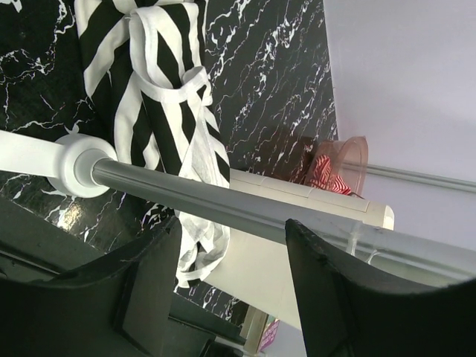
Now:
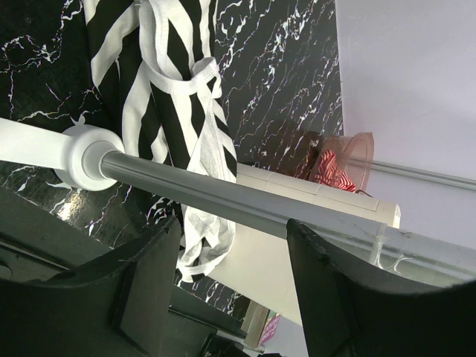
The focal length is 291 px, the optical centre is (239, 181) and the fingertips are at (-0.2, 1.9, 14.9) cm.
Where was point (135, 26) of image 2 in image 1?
[126, 38]
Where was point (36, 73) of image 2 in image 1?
[30, 84]
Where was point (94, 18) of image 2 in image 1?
[86, 32]
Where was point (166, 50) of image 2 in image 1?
[156, 60]
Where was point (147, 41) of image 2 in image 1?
[138, 52]
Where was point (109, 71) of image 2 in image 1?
[102, 82]
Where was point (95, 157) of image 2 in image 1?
[87, 164]
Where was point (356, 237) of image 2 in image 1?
[333, 235]
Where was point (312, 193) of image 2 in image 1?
[304, 196]
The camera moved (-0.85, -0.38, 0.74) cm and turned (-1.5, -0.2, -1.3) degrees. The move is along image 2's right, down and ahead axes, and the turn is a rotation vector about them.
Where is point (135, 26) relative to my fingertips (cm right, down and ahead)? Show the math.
In image 1: (126, 38)
Lens distortion: small
Without the rotation = (126, 38) rotated by (1.5, 0.2, 1.3) degrees = (129, 26)
Shift in x = 129 - 135 = -6 px, too small to triangulate
Depth by eye ~ 26.5 cm
Right of the camera ~ -9.5 cm
Down from the camera ~ -14.3 cm
From the fingertips = (right, down, depth) - fingertips = (-9.5, -14.3, 26.5) - (-0.2, 1.9, 14.9) = (-9.3, -16.2, 11.6) cm
Between the fingers? no
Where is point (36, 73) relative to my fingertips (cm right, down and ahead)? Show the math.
In image 1: (30, 84)
Lens distortion: small
Without the rotation = (30, 84) rotated by (1.5, 0.2, 1.3) degrees = (32, 71)
Shift in x = 32 - 36 = -4 px, too small to triangulate
Depth by eye ~ 22.4 cm
Right of the camera ~ -15.9 cm
Down from the camera ~ -8.5 cm
From the fingertips = (right, down, depth) - fingertips = (-15.9, -8.5, 22.4) - (-0.2, 1.9, 14.9) = (-15.7, -10.4, 7.5) cm
Between the fingers? no
